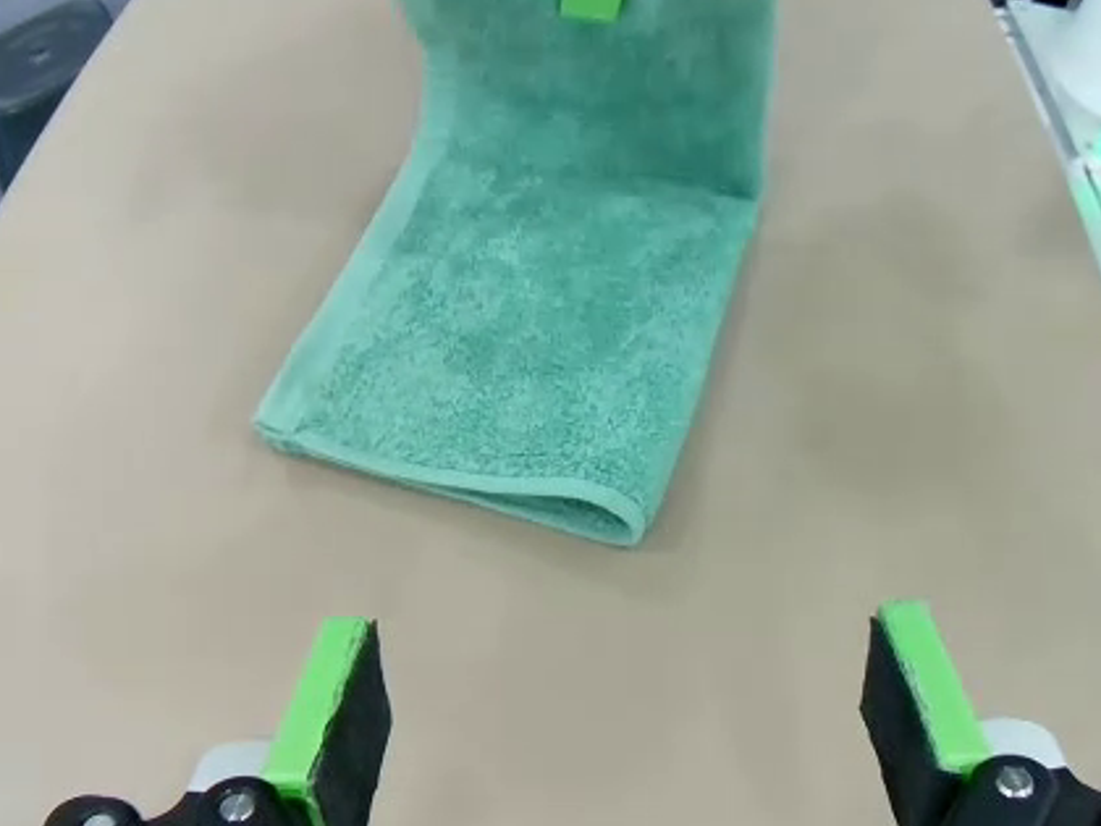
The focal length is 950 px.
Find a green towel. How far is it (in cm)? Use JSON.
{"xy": [533, 287], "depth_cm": 42.0}
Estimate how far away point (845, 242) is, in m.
0.454
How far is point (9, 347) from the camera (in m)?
0.384
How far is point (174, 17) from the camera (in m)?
0.539
